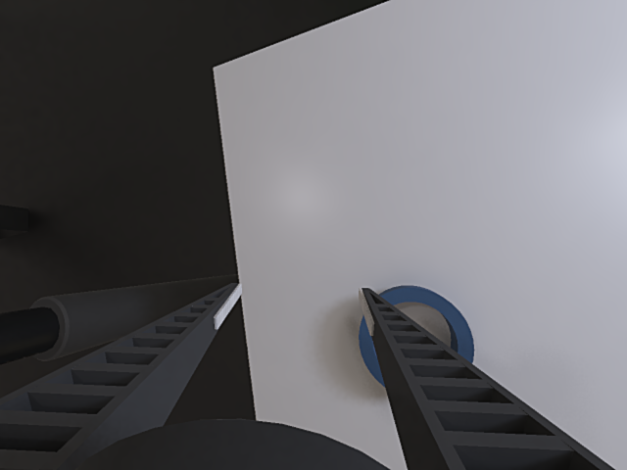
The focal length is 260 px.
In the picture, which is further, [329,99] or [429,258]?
[329,99]

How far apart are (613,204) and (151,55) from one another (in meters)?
1.95

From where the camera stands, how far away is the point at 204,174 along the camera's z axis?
50.71 inches

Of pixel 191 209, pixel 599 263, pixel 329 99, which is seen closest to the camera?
pixel 599 263

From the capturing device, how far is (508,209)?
0.26 m

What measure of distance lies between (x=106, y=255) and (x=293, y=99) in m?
1.56

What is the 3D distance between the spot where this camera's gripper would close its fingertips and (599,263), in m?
0.28

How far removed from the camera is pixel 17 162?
5.386 ft

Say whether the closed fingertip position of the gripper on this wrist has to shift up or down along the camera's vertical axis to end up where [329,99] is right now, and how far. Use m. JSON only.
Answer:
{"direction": "up", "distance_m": 0.196}

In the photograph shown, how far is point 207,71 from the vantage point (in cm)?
133.6

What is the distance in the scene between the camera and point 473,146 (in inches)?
10.51

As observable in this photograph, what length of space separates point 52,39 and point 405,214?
256.2cm

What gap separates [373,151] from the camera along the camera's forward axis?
29.2 centimetres

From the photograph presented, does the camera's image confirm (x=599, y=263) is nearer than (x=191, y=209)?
Yes

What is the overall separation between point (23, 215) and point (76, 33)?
3.835 ft

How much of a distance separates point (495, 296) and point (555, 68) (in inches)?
9.17

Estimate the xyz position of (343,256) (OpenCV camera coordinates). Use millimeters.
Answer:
(34, 24, 291)

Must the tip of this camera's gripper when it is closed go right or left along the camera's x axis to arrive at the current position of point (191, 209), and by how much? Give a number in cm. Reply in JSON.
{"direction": "left", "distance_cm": 60.1}

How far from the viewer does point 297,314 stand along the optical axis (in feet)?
0.98

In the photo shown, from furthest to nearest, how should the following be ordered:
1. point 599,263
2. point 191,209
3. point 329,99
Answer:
point 191,209 → point 329,99 → point 599,263

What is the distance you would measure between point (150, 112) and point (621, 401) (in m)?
1.84

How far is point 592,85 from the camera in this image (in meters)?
0.25

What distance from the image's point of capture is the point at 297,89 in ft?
1.06

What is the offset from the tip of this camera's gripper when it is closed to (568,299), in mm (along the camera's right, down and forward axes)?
(242, 26, 83)

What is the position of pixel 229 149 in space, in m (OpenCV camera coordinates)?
(-0.110, -0.112, 0.339)

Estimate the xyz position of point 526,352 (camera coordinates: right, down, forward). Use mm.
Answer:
(199, 110, 241)

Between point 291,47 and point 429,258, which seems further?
point 291,47
